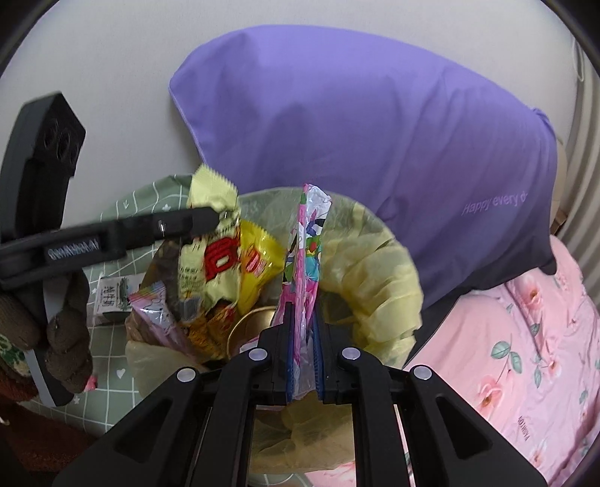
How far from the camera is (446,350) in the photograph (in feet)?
1.170

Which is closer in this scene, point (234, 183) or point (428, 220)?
point (234, 183)

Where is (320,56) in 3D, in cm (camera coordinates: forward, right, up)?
(20.7, 2.7, 23.6)

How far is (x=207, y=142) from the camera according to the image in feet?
0.891

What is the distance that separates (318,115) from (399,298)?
210 millimetres

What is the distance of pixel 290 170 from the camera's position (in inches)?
10.10

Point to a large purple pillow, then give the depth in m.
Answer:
(375,123), 0.233 m

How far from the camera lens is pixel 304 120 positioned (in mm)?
227

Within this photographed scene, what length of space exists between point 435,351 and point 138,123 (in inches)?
26.13

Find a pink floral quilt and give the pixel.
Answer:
(525, 355)

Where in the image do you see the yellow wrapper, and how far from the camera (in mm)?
(210,259), 149 mm

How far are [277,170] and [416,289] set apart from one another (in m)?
0.200

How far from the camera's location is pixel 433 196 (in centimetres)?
31.0

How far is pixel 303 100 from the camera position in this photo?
21.7 cm

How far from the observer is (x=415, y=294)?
11.7 cm

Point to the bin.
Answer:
(378, 276)

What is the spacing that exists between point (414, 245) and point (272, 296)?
29.0 cm

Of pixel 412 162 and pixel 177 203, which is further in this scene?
pixel 177 203

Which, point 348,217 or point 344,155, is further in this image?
point 344,155

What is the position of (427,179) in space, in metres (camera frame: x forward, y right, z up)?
(0.287, 0.186, 0.104)

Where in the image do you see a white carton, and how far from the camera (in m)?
[111, 296], 0.248 m

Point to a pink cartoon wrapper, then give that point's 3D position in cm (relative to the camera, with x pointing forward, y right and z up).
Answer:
[305,254], at (11.7, 0.4, -0.1)

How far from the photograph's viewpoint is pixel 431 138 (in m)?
0.252
